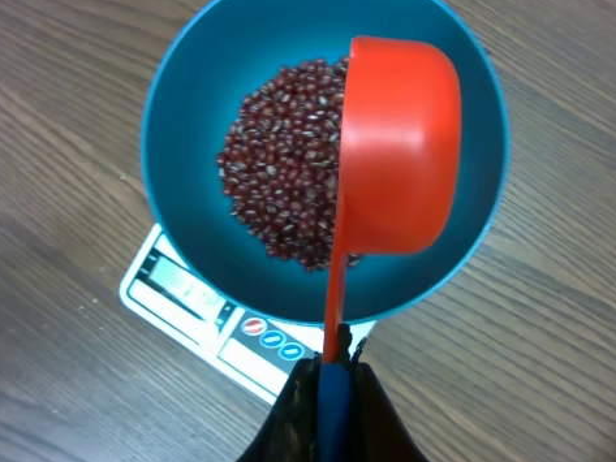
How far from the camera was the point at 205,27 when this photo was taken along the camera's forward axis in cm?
20.4

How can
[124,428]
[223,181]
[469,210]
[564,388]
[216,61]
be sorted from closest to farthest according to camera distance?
1. [469,210]
2. [216,61]
3. [223,181]
4. [564,388]
5. [124,428]

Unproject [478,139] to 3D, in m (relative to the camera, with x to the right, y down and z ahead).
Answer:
(0.084, -0.045, 0.201)

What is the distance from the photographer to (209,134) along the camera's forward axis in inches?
9.63

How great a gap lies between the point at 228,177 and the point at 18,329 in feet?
0.642

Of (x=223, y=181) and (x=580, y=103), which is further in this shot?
(x=580, y=103)

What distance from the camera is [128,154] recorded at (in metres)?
0.309

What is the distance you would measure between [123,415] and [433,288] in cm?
23.9

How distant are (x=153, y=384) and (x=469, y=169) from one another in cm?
25.0

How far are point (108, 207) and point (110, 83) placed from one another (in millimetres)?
89

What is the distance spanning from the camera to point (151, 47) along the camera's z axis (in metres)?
0.311

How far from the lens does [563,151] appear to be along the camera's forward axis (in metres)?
0.277

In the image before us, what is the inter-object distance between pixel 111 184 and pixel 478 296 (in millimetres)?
267

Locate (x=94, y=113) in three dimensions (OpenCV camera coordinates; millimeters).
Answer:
(-151, -83, 313)

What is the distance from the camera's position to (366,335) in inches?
10.51

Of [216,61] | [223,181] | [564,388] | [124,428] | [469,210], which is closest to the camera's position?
[469,210]

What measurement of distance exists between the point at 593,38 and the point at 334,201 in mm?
225

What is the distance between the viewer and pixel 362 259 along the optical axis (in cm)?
24.8

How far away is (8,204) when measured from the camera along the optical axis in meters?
0.317

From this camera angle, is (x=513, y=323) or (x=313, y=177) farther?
(x=513, y=323)

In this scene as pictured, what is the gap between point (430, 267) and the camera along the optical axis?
0.205 m

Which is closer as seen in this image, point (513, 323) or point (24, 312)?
point (513, 323)

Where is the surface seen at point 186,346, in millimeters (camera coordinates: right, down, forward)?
(-79, 76, 285)
